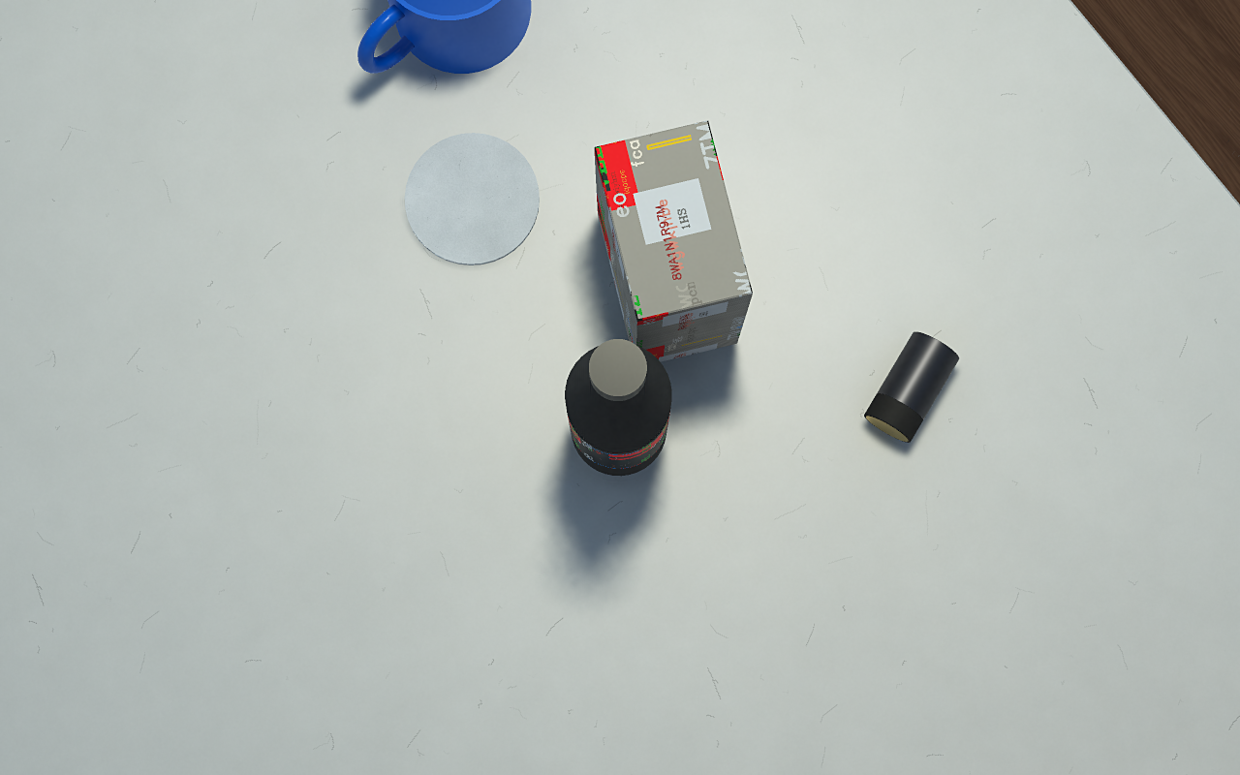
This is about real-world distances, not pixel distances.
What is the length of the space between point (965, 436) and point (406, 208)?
0.380 m

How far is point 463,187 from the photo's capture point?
4.270 ft

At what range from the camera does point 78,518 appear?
1.273 m

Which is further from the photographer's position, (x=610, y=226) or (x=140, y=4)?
(x=140, y=4)

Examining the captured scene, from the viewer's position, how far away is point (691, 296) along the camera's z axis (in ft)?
3.712

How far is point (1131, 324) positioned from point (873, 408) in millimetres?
178

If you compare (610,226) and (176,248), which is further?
(176,248)

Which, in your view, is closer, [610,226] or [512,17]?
[610,226]

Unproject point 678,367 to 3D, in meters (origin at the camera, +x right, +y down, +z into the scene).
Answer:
(0.037, -0.012, 1.287)

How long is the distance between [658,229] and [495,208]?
0.629 ft

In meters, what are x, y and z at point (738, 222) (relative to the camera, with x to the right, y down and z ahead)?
(0.075, -0.105, 1.302)

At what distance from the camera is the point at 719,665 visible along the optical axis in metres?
1.259

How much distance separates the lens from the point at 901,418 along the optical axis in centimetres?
124.9

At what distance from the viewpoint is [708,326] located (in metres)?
1.204

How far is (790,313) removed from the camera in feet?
4.241

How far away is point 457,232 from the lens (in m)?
1.297

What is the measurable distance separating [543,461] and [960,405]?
0.263 meters
